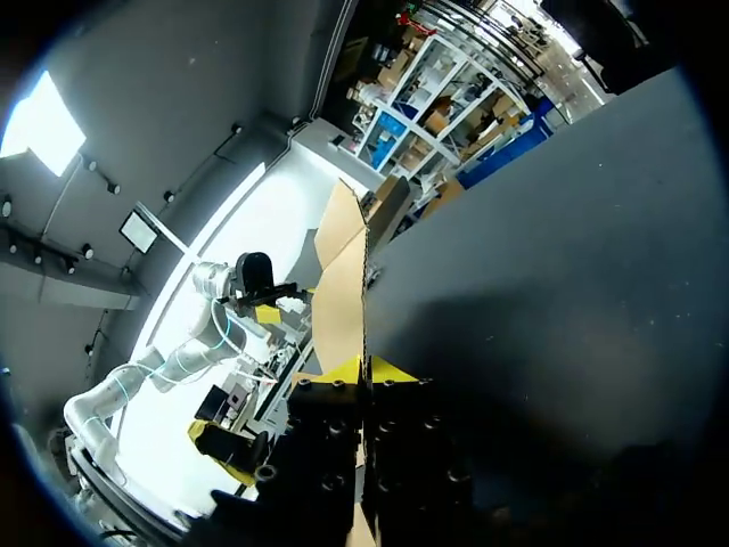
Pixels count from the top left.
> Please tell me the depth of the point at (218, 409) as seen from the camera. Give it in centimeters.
It's about 241 cm away.
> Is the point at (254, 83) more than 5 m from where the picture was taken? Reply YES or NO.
NO.
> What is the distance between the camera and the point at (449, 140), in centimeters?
Roughly 247 cm from the viewpoint.
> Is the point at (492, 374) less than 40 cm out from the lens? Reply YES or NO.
YES.
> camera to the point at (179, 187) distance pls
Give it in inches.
It's roughly 102 in from the lens.
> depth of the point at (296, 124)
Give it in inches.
Approximately 131 in.
